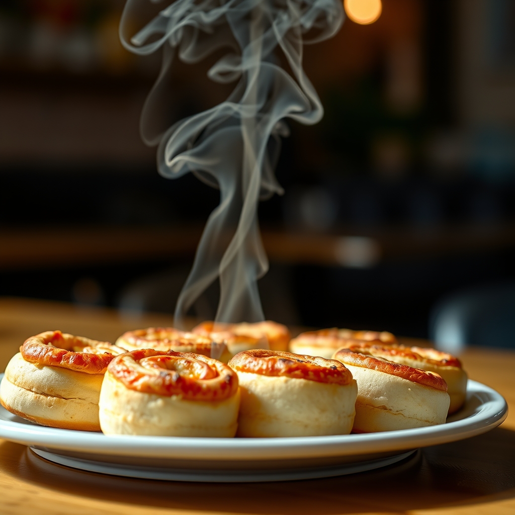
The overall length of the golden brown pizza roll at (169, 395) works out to six centimetres.
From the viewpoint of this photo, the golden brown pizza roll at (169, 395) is fifty-four centimetres away.
